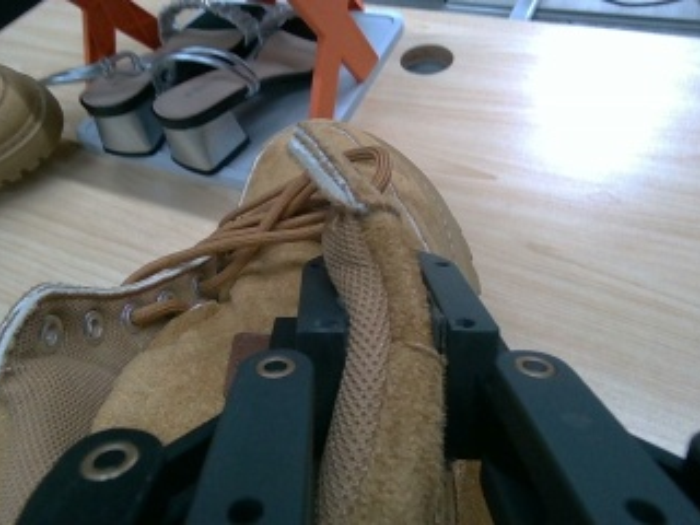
- the surface at (x=132, y=158) vs the surface at (x=578, y=414) depth delta: 351mm
- measured distance the surface at (x=248, y=86) to the surface at (x=646, y=375): 323mm
- depth of the surface at (x=248, y=86): 359mm
- the surface at (x=57, y=239) depth: 370mm
- real distance the surface at (x=519, y=171) to the surface at (x=302, y=90): 203mm
- the surface at (x=302, y=90) depth from viewpoint: 429mm
- greater camera distance (the surface at (x=519, y=171), the surface at (x=646, y=375)): The surface at (x=519, y=171)
